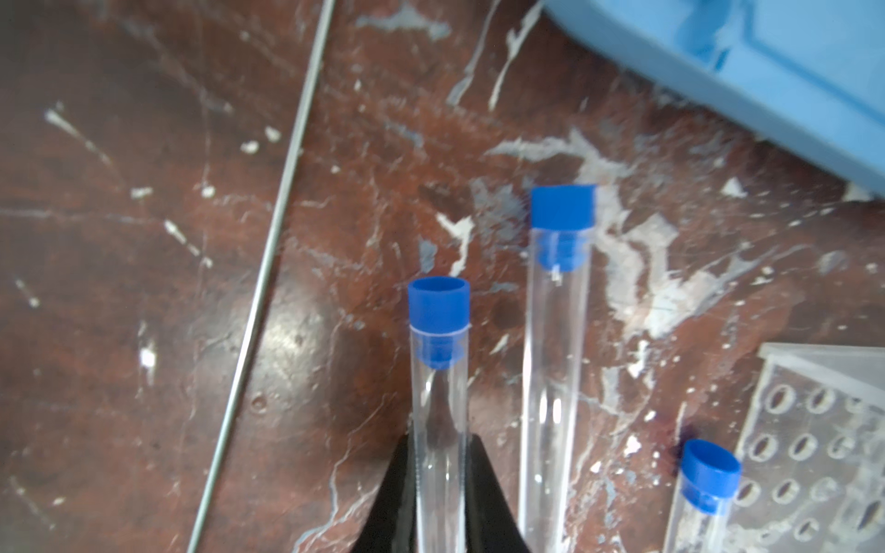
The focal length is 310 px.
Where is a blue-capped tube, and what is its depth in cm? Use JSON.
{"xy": [438, 294], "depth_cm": 7.2}
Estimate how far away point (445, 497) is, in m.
0.085
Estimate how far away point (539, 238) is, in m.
0.083
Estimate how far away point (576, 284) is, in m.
0.089
